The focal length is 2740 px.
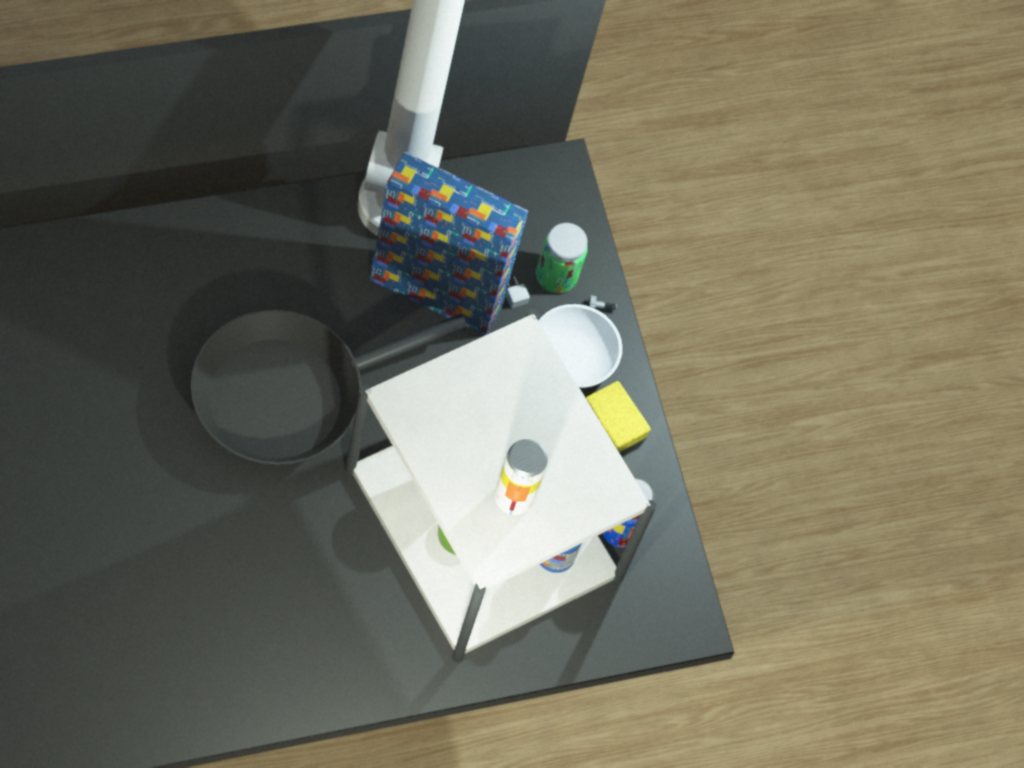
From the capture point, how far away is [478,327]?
397.3cm

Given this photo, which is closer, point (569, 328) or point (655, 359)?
point (569, 328)

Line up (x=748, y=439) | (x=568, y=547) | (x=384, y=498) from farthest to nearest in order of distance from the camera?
(x=748, y=439)
(x=384, y=498)
(x=568, y=547)

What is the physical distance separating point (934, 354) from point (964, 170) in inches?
15.79

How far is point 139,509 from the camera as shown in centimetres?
380.3

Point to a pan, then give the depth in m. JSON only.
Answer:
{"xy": [286, 383], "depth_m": 3.909}

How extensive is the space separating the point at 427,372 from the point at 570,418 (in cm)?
20.0

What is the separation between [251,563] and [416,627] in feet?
0.80

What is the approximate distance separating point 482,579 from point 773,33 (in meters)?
2.03

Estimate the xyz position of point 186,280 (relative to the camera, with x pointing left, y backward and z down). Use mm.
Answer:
(471, -3962, -150)

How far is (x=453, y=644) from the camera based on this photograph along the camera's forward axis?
3764mm

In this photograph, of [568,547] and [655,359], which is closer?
[568,547]

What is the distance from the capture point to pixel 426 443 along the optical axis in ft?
11.84

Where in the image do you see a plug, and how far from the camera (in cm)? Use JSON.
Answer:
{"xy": [517, 295], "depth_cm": 399.5}

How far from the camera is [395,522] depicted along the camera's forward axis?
3.83 meters

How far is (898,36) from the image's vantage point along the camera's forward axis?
17.376 feet

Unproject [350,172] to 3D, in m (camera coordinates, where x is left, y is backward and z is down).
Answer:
(0.249, -4.226, -0.326)

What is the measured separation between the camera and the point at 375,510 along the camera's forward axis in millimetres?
3839

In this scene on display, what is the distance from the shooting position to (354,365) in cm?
389.0
